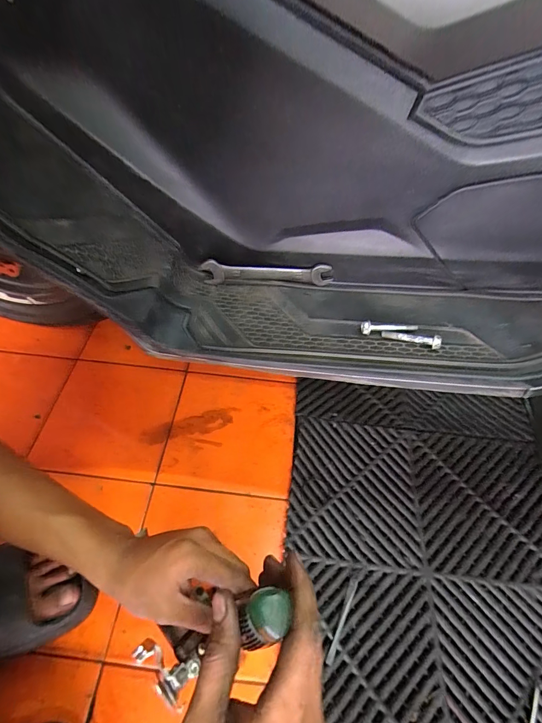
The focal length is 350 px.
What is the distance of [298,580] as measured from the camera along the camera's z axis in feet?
0.694

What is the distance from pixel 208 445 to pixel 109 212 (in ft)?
1.208

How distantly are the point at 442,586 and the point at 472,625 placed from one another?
1.93 inches

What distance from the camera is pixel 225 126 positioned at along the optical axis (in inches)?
11.71

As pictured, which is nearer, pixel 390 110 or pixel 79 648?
pixel 390 110

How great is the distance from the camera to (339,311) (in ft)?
1.046

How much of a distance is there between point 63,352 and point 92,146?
0.483m

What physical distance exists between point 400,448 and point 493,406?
7.88 inches

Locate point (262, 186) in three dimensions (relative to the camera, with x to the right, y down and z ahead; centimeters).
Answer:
(-0.7, -14.8, 29.5)

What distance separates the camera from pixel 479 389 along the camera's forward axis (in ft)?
0.897

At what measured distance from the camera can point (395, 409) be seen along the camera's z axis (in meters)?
0.600

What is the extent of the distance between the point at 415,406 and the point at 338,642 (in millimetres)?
367

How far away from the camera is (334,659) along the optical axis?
40.0 cm

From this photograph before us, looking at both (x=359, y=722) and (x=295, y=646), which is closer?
(x=295, y=646)

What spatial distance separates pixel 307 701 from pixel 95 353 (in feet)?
1.994

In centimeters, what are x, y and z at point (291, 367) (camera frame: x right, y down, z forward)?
(1.7, 0.5, 29.5)

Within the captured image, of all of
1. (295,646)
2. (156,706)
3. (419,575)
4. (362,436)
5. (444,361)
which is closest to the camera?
(295,646)

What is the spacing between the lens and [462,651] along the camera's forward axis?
1.370 feet

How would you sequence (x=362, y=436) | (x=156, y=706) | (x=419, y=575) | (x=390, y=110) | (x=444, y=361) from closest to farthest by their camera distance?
1. (x=390, y=110)
2. (x=444, y=361)
3. (x=156, y=706)
4. (x=419, y=575)
5. (x=362, y=436)

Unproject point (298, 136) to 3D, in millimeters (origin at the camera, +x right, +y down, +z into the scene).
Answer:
(21, -168, 261)

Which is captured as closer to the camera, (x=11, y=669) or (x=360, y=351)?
(x=360, y=351)

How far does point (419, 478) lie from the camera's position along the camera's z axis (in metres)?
0.536

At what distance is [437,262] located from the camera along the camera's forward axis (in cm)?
30.2
